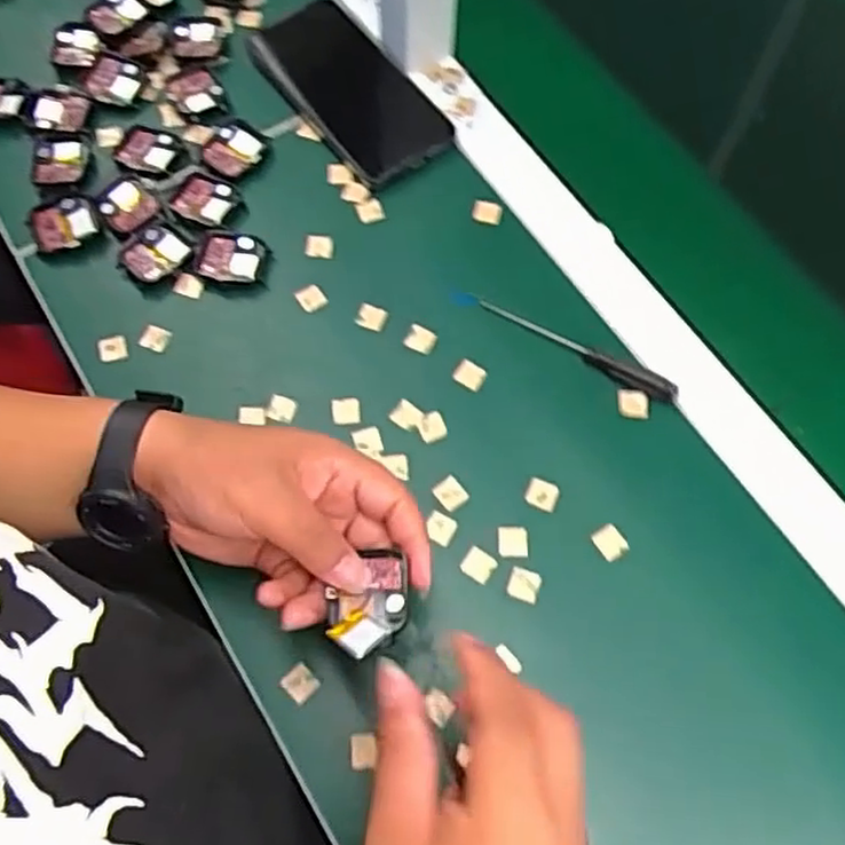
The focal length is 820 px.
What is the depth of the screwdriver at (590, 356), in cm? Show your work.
Opposite edges: (457, 292), (676, 400)
Real size across the line of sight ≈ 15.1 cm
Apparent size = √((676 − 457)² + (400 − 292)²) = 244 px
Depth = focal length × real size / apparent size = 820 × 15.1 / 244 = 50.7 cm
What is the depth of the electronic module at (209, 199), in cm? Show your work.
Opposite edges: (178, 186), (237, 208)
Real size across the line of sight ≈ 4.3 cm
Apparent size = √((237 − 178)² + (208 − 186)²) = 63 px
Depth = focal length × real size / apparent size = 820 × 4.3 / 63 = 56.0 cm
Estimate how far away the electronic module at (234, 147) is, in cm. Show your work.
Opposite edges: (212, 131), (261, 164)
Real size across the line of sight ≈ 4.1 cm
Apparent size = √((261 − 212)² + (164 − 131)²) = 59 px
Depth = focal length × real size / apparent size = 820 × 4.1 / 59 = 57.0 cm
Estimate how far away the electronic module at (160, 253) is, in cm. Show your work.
Opposite edges: (177, 231), (131, 277)
Real size across the line of sight ≈ 4.3 cm
Apparent size = √((177 − 131)² + (277 − 231)²) = 65 px
Depth = focal length × real size / apparent size = 820 × 4.3 / 65 = 54.2 cm
